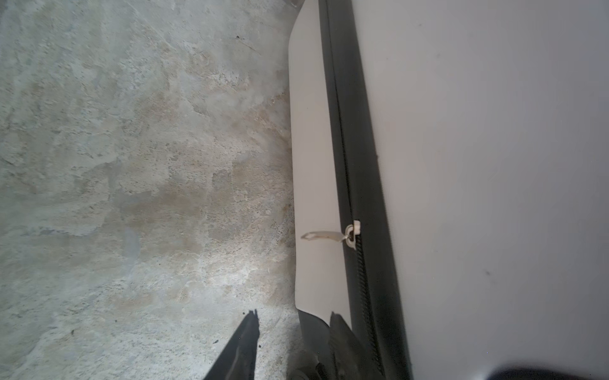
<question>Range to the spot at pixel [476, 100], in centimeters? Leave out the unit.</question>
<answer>7.2</answer>
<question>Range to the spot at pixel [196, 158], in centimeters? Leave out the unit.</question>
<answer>18.9</answer>
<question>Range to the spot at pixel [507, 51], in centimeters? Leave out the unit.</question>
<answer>6.8</answer>
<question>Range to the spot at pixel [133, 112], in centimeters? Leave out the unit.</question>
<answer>17.0</answer>
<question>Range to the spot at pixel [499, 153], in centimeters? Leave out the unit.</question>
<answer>6.6</answer>
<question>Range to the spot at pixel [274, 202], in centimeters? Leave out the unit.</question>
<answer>22.0</answer>
